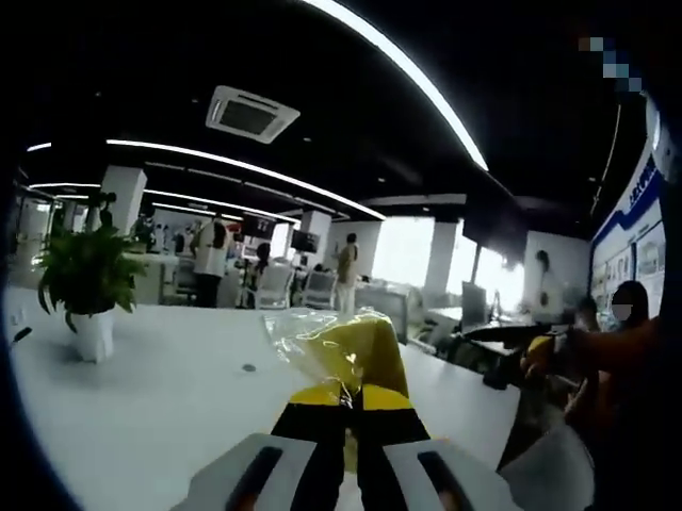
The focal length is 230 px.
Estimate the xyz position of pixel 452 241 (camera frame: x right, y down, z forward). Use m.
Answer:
(2.140, -0.729, 4.450)

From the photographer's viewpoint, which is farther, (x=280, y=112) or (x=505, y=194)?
(x=280, y=112)

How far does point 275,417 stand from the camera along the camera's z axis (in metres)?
0.362

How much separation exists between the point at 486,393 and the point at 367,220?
5.836m

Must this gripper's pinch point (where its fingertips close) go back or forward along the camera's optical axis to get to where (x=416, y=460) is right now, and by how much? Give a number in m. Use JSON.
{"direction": "back", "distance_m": 0.078}

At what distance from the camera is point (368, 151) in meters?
2.990

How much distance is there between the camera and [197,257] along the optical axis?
6.991ft

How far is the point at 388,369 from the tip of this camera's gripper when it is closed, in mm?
28

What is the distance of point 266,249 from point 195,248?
94.5 cm

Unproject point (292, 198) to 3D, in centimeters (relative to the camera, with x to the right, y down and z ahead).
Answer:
(-152.2, -196.4, 540.5)

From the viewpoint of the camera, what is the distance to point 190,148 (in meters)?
2.588

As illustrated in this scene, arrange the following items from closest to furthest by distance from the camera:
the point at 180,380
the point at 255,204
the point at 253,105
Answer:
the point at 180,380 → the point at 253,105 → the point at 255,204

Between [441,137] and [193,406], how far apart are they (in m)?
3.120

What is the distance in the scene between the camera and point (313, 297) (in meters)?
3.189

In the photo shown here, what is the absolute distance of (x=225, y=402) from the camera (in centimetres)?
35.4

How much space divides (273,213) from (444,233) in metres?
4.786

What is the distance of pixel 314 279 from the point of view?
3.140 m

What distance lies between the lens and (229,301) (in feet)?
9.123

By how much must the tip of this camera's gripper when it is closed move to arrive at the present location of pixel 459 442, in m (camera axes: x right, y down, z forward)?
(0.229, 0.300, 0.211)

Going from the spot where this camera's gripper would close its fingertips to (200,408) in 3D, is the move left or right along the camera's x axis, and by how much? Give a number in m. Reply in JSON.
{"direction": "left", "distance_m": 0.290}

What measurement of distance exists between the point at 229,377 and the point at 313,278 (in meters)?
2.693

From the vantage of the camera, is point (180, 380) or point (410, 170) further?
point (410, 170)

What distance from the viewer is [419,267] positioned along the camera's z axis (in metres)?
4.964

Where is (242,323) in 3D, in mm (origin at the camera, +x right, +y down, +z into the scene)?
(-458, 200, 851)

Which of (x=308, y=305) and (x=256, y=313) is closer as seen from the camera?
(x=256, y=313)

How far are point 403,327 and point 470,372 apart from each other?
3.019 feet

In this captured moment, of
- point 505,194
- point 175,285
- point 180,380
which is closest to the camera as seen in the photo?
point 180,380
